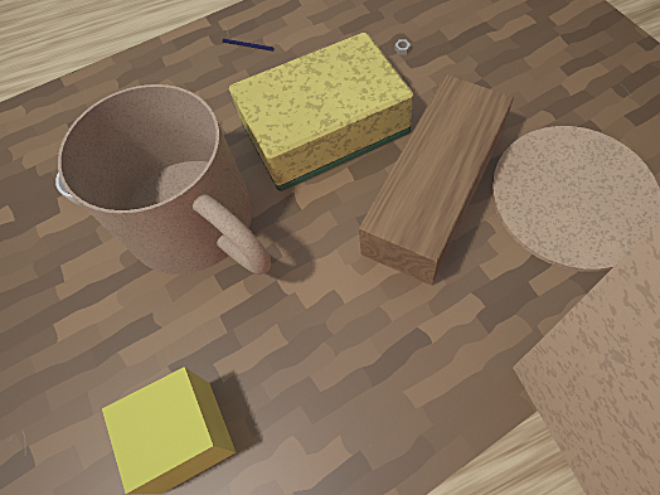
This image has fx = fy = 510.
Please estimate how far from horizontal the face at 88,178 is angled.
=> 90°
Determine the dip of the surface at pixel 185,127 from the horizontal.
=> 90°
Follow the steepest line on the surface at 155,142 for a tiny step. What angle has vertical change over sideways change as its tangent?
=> 90°
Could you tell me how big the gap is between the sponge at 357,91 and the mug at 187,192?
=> 1.6 centimetres
